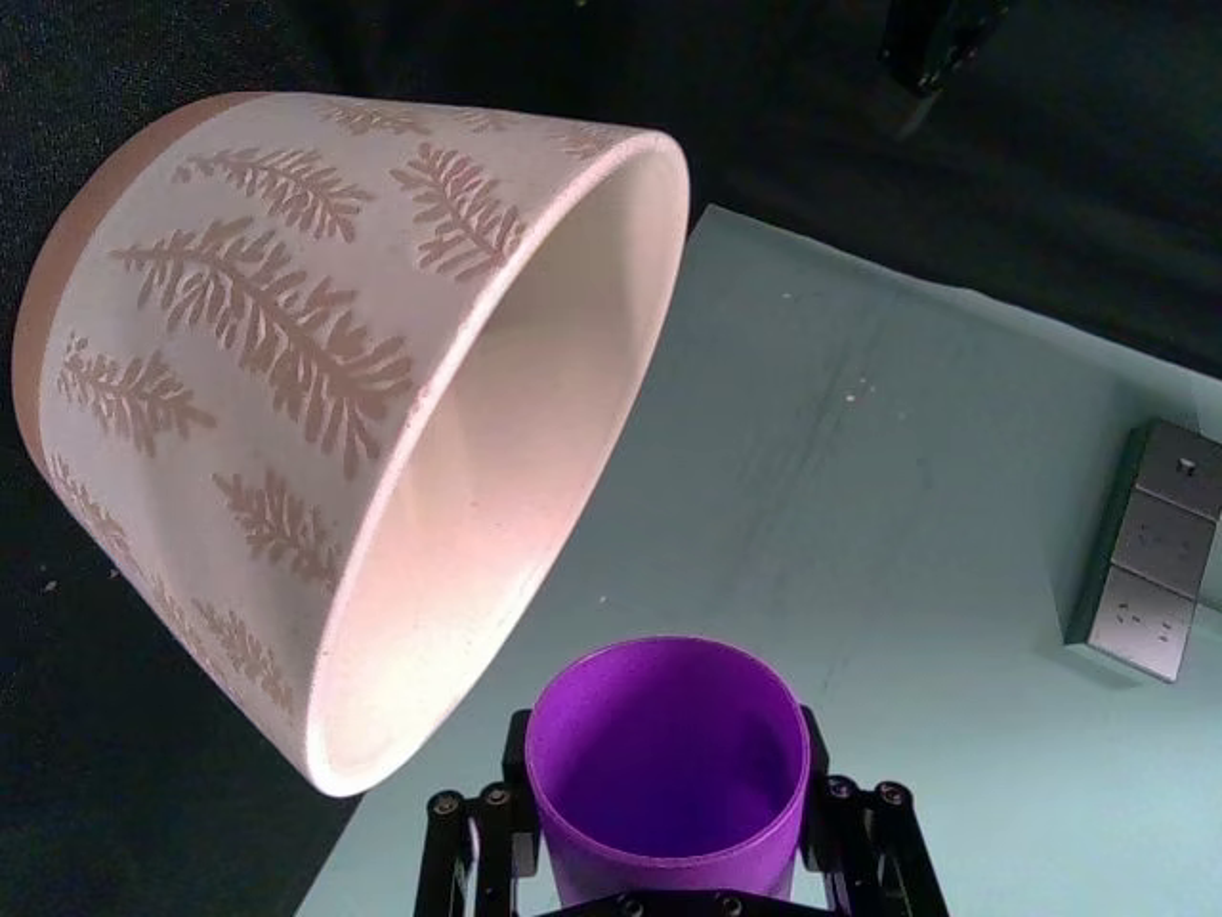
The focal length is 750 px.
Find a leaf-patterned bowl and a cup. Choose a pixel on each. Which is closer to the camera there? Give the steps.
Leaf-patterned bowl: pixel (333, 348), depth ~ 8.7 cm
Cup: pixel (669, 744), depth ~ 15.9 cm
Depths: 8.7 < 15.9
Answer: leaf-patterned bowl
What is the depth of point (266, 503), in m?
0.087
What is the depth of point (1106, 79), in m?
0.623
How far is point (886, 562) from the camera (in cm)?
74.7
